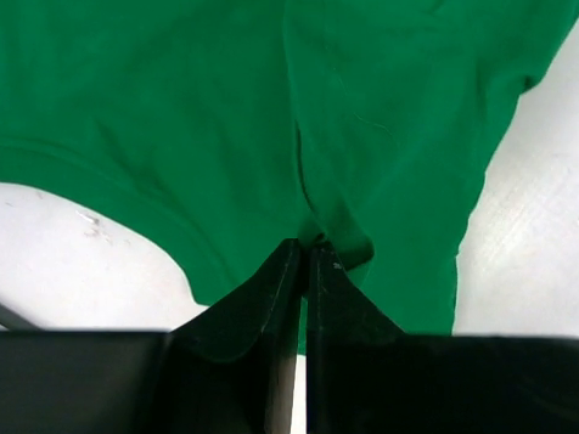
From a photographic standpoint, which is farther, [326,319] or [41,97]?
[41,97]

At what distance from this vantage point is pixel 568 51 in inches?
9.05

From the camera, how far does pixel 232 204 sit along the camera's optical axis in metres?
0.271

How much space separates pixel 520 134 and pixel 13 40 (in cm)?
27.4

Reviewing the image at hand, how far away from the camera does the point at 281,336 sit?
0.095m

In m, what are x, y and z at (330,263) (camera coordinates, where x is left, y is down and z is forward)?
(-0.010, 0.012, 0.120)

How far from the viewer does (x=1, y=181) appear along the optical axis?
28.0 cm

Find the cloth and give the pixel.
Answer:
(339, 141)

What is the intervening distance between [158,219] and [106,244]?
0.039m

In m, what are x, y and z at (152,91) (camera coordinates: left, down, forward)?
(0.073, -0.067, 0.257)

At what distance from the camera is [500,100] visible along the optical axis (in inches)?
9.20

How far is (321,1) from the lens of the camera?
0.232 meters

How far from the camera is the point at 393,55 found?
23.0 centimetres

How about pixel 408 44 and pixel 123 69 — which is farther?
pixel 123 69

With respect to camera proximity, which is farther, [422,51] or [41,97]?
[41,97]

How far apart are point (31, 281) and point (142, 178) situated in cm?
10.4

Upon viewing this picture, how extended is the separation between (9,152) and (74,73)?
0.061 meters

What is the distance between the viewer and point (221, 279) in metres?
0.287
